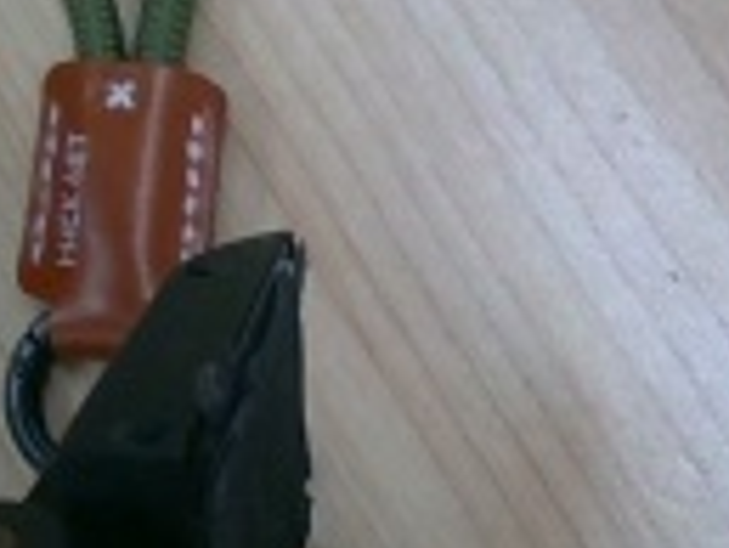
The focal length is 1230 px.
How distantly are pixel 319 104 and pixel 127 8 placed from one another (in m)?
0.031

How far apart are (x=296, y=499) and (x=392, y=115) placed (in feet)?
0.304

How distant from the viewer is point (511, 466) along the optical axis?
16.9 centimetres

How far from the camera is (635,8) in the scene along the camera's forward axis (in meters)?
0.177

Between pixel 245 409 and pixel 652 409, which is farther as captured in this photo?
pixel 652 409

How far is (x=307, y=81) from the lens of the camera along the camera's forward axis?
0.584 feet

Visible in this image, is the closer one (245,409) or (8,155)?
(245,409)

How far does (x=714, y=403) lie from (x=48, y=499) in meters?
0.117

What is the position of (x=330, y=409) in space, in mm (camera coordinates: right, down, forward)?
(-4, 19, 171)

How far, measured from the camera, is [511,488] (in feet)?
0.553

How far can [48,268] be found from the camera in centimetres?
16.7

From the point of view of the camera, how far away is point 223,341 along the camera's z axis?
83 millimetres

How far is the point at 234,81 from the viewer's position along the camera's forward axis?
0.587 ft

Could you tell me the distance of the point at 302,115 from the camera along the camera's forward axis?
0.178 m

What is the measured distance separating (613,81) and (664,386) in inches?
1.75

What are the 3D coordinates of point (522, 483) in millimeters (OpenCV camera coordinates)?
(22, 29, 168)

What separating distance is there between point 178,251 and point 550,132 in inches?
2.16

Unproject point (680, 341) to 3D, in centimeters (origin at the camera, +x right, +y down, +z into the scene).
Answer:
(4.5, 1.0, 17.0)

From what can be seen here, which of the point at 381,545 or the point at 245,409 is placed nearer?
the point at 245,409

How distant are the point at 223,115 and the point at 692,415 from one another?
0.253ft

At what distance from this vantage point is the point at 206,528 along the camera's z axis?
2.84 inches
